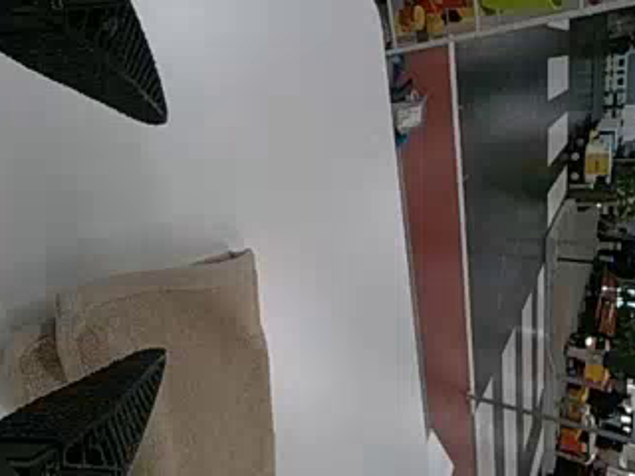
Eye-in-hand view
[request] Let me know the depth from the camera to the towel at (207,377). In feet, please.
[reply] That's 1.1 feet.
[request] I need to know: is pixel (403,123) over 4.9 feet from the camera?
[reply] Yes
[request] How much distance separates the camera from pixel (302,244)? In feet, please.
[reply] Close to 1.4 feet.
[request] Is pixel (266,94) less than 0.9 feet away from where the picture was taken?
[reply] No
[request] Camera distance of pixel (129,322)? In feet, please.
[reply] Its depth is about 0.9 feet.
